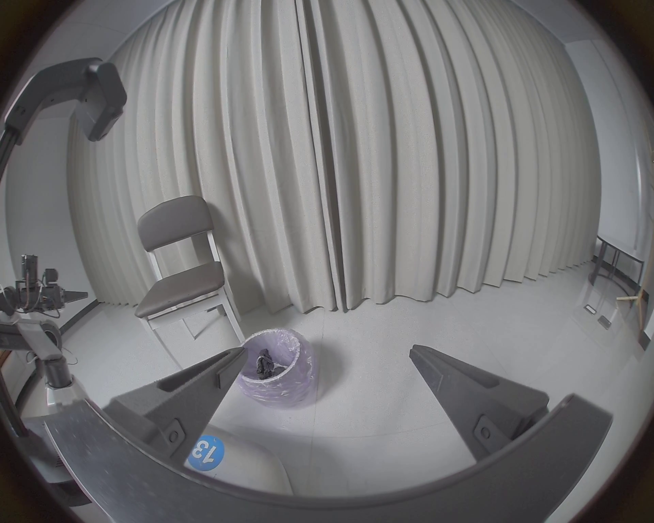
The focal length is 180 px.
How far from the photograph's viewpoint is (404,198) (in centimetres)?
78.9

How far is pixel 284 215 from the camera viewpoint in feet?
2.681

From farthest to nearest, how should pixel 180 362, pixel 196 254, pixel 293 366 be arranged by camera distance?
pixel 196 254 → pixel 180 362 → pixel 293 366

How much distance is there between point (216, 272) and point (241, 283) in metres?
0.405

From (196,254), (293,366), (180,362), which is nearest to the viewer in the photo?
(293,366)

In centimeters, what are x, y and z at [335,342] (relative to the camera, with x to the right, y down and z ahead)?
(4.5, 38.7, 80.9)

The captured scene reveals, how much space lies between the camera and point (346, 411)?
501mm

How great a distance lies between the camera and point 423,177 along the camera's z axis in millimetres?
706

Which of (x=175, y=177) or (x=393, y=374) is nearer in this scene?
(x=393, y=374)

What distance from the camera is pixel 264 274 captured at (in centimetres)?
97.0

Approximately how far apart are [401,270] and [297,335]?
2.157 ft

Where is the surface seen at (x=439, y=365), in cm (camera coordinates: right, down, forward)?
(5.2, 4.7, 6.5)

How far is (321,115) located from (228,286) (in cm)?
102.9

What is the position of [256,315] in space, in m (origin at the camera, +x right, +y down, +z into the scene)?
(-0.459, 0.347, 1.090)

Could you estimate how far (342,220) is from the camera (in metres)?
0.804

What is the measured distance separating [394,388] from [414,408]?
0.108 metres

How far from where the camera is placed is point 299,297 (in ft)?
3.254

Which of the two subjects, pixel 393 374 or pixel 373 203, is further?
pixel 373 203

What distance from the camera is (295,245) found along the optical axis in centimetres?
89.2

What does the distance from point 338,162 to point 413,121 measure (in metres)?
0.413

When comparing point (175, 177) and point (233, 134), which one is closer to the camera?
point (233, 134)

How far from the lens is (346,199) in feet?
2.563

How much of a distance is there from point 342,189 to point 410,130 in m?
0.437
